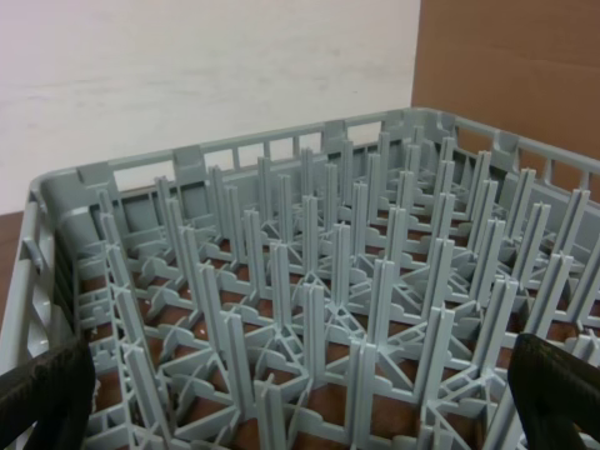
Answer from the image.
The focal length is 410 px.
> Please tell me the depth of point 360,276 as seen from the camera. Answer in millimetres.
365 millimetres.
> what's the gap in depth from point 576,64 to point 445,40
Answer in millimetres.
180 millimetres.
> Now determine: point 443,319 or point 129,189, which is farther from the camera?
Point 129,189.
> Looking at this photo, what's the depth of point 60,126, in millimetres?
511 millimetres.
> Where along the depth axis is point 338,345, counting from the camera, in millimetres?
314 millimetres.
